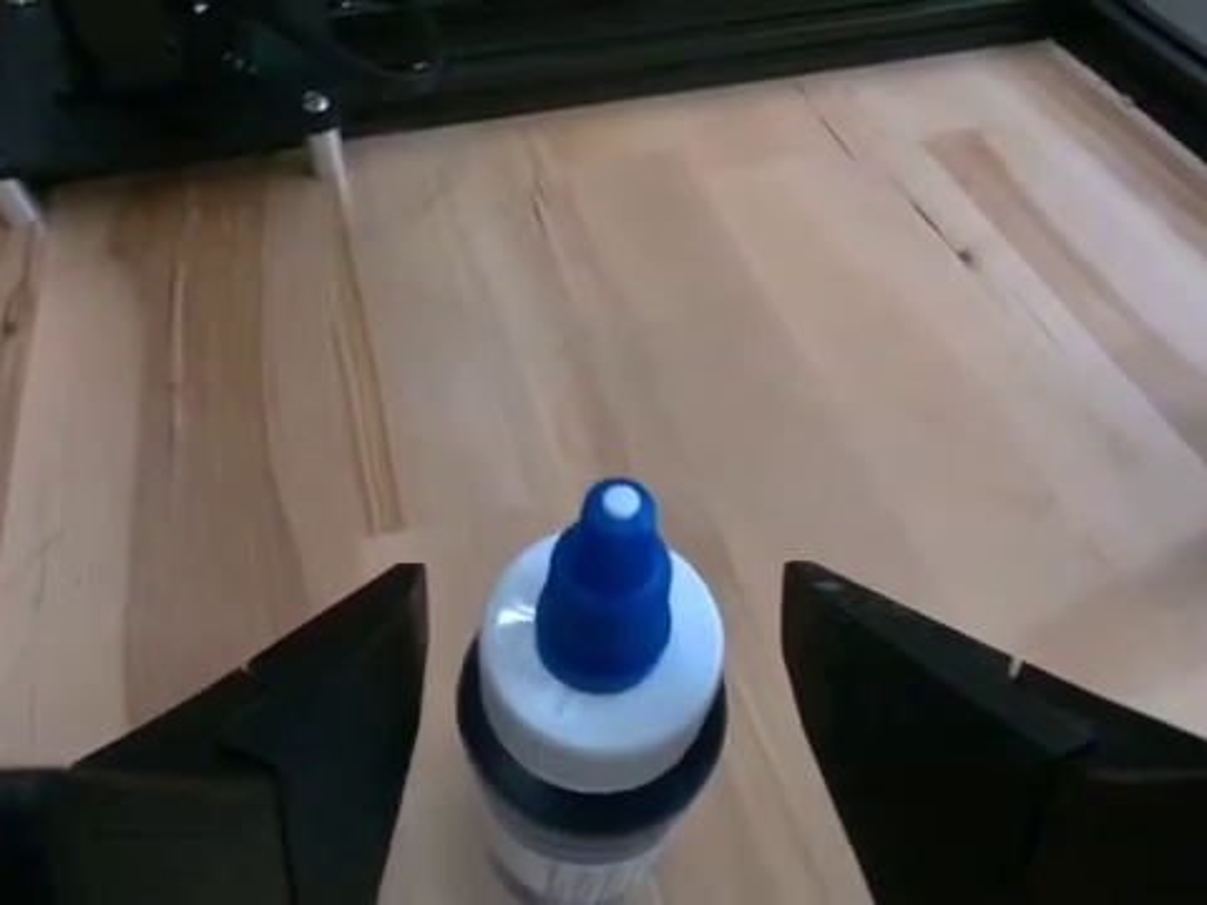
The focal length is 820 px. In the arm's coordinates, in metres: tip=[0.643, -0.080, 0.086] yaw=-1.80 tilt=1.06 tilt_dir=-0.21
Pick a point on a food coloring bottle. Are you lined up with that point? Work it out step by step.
Food coloring bottle: pixel (599, 674)
Where the gripper would land if lowered vertically: (607, 795)
Offset right in the picture ≈ -0.004 m
Offset up in the picture ≈ -0.019 m (measured in the arm's xy plane; from this camera angle, the point appears above the landing spot)
Picture right, in the arm's axes = (cos(yaw), sin(yaw)) = (cos(-1.80), sin(-1.80)) = (-0.227, -0.974)
Picture up, in the arm's axes = (-sin(yaw), cos(yaw)) = (0.974, -0.227)
Move = offset right × picture right + offset up × picture up = -0.004 × (-0.227, -0.974) + (-0.019) × (0.974, -0.227) = (-0.018, 0.008) m
Goal = tip + move = (0.643, -0.080) + (-0.018, 0.008) = (0.625, -0.072) m
Distance to move = √((-0.018)² + 0.008²) = 0.01970 m
Lined up (within 0.02 m)? 0.01970 < 0.02, so yes
